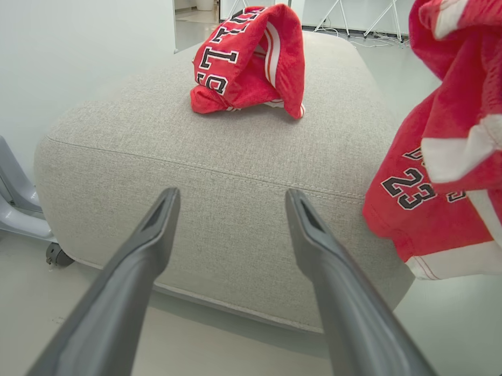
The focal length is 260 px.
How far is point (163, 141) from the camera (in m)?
0.31
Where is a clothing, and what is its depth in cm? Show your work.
Location: (249, 55)
Opposite edges: (193, 61), (304, 61)
Apparent span = 304 − 193 = 111 px
Actual span ≈ 13.5 cm
Depth = focal length × actual span ÷ apparent span = 260 × 13.5 ÷ 111 = 31.6 cm
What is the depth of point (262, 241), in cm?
28.5
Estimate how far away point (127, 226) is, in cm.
32.9
